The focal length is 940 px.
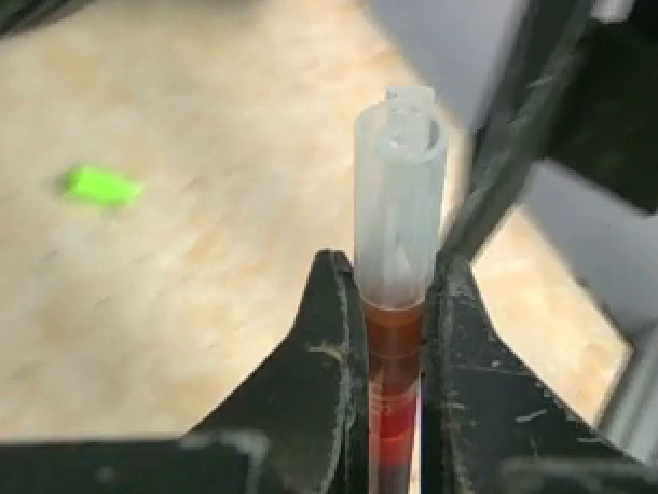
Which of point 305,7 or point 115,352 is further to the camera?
point 305,7

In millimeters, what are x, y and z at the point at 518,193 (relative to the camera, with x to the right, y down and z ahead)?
(51, -15, 248)

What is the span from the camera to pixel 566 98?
0.832 feet

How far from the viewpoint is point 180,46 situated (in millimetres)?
599

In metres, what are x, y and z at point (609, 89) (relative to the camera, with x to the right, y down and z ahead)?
(0.079, -0.044, 0.254)

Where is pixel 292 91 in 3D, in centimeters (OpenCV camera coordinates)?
(-2.5, -11.0, 65.2)

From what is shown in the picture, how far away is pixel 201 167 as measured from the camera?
0.561 metres

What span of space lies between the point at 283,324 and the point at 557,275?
1.008ft

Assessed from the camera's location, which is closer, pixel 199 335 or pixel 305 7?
pixel 199 335

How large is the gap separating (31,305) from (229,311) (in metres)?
0.112

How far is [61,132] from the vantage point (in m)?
0.506

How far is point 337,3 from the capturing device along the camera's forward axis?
75.1cm

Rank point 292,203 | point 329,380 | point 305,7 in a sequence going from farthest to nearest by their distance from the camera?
point 305,7 → point 292,203 → point 329,380

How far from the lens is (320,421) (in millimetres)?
84

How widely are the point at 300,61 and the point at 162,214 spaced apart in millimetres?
206

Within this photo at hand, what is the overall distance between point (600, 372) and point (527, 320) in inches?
3.33

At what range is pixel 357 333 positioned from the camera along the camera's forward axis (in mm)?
110

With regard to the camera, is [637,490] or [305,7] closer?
[637,490]

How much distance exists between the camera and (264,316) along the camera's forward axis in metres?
0.537

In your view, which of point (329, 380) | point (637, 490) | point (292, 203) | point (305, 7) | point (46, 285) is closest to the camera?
point (637, 490)

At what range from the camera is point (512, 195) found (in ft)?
0.794

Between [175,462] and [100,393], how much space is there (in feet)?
1.403

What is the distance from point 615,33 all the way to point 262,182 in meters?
0.362
